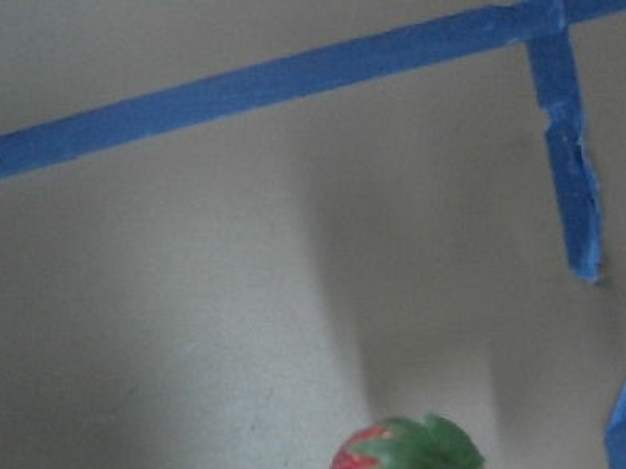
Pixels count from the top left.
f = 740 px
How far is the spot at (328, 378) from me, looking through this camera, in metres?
0.185
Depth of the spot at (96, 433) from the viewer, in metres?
0.194
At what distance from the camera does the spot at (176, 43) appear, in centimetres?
18.0
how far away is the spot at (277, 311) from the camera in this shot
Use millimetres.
184
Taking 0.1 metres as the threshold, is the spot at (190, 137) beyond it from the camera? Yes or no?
Yes
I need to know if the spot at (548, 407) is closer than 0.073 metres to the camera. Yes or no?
No
